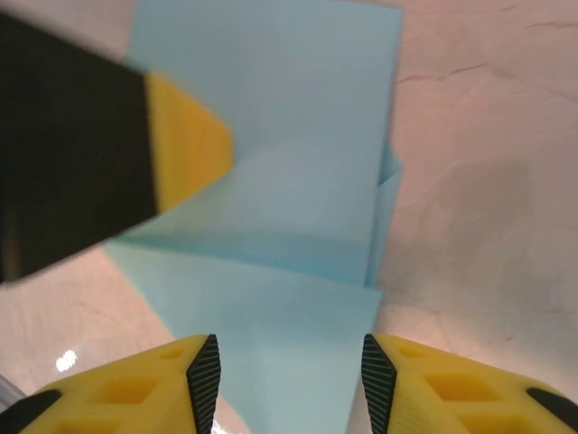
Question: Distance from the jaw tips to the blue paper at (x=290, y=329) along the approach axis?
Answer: The blue paper at (x=290, y=329) is 48 mm ahead.

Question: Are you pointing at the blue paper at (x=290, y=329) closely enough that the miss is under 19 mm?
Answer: No.

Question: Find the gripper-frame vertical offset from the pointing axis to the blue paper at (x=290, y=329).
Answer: It's 37 mm down.

